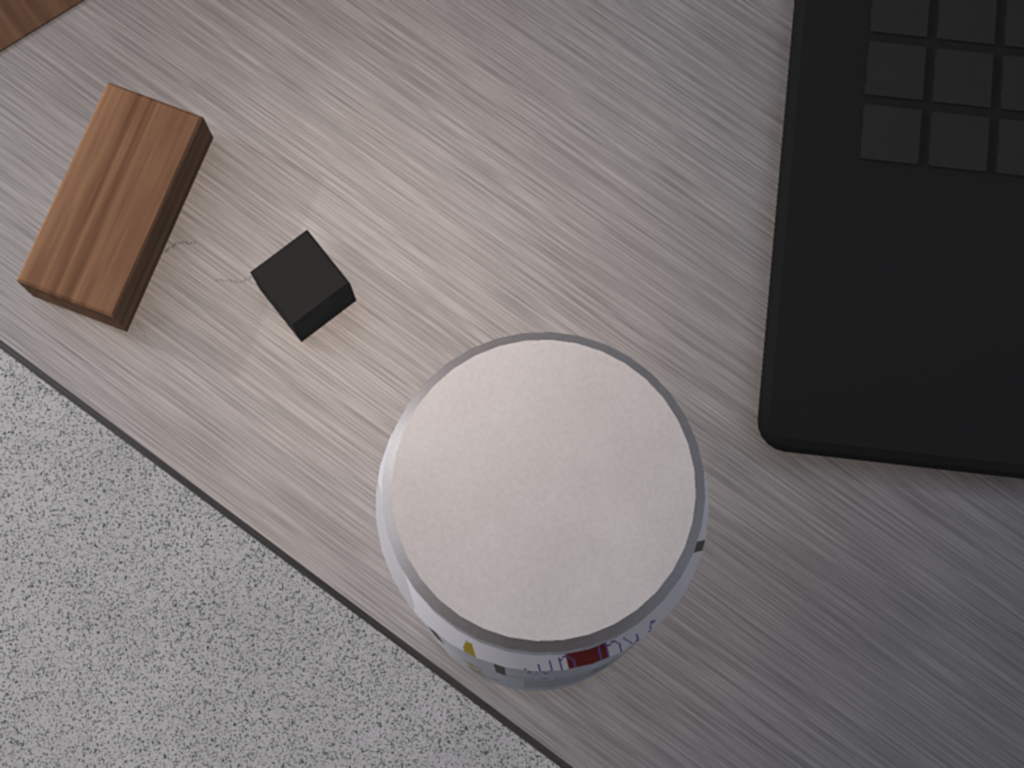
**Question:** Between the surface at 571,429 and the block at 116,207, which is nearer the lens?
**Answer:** The surface at 571,429

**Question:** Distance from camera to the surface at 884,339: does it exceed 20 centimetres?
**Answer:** Yes

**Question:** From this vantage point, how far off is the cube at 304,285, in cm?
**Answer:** 46.1 centimetres

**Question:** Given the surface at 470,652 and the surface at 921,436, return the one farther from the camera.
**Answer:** The surface at 921,436

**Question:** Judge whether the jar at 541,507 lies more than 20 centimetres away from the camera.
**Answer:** Yes

